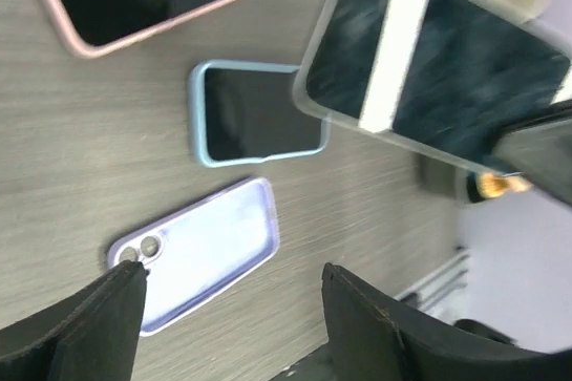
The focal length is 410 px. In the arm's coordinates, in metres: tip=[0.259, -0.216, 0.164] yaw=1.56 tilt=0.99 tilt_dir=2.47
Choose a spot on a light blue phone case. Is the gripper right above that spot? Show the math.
Light blue phone case: at (195, 84)
Going straight down, the gripper lands at: (70, 223)
Offset right in the image: about 0.087 m
Offset up in the image: about 0.090 m
Image right, in the arm's axes = (cos(yaw), sin(yaw)) = (cos(1.56), sin(1.56)) = (0.011, 1.000)
Image up, in the arm's axes = (-sin(yaw), cos(yaw)) = (-1.000, 0.011)
Move = offset right * image right + offset up * image up = 0.087 * (0.011, 1.000) + 0.090 * (-1.000, 0.011) = (-0.089, 0.088) m
Target = tip + move = (0.259, -0.216) + (-0.089, 0.088) = (0.170, -0.128) m
Distance to move = sqrt((-0.089)^2 + 0.088^2) = 0.125 m
Lined up (within 0.02 m)? 0.125 >= 0.02, so no
